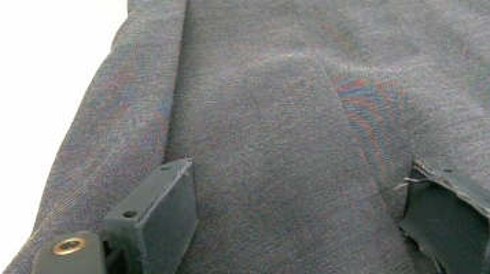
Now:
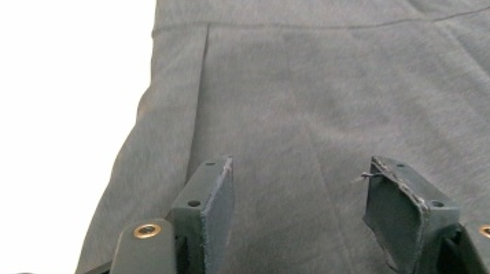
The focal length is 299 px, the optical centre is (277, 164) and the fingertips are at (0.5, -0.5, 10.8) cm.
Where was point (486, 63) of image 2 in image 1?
out of view
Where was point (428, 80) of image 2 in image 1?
[464, 3]
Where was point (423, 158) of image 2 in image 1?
[468, 89]
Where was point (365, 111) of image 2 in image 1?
[390, 41]
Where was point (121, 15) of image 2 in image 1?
out of view
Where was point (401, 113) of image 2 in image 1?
[434, 41]
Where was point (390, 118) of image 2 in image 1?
[421, 47]
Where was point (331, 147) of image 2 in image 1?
[352, 79]
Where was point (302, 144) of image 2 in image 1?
[317, 77]
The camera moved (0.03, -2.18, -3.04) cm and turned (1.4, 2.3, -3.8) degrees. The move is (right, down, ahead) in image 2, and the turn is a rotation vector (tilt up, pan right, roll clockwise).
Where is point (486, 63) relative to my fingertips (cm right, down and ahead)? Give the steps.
Match in image 1: out of view, so can't triangulate
Estimated depth ~ 22.1 cm
Right of the camera ~ 15.7 cm
Down from the camera ~ -7.6 cm
Offset = (right, down, depth) - fingertips = (15.7, -7.6, 22.1) - (0.5, -0.5, 10.8) = (15.2, -7.1, 11.3) cm
If I closed now, would that point be between the fingertips? no
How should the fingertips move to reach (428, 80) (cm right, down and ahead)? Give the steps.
Match in image 1: (464, 3)
Lens distortion: small
Corrected for the turn = (464, 3) rotated by (-1.4, -2.3, 3.8) degrees = (455, 28)
Shift in y = 28 - 80 = -52 px
Pixels from centre = 28 - 164 = -136 px
Depth = (focal length * move down - pixels from centre * move ahead) / shift = (299 * (-2.18) - (-136) * (-3.04)) / (-52) = (-651.82 - 413.44) / (-52) = -1065.26 / (-52) = 20.5 cm
Right of the camera = (x - centre x) * depth / focal length = (428 - 277) * 20.5 / 299 = 10.4 cm
Down from the camera = (y - centre y) * depth / focal length = (80 - 164) * 20.5 / 299 = -5.8 cm
Offset = (right, down, depth) - fingertips = (10.4, -5.8, 20.5) - (0.5, -0.5, 10.8) = (9.9, -5.3, 9.7) cm
If I closed now, would that point be between the fingertips? no
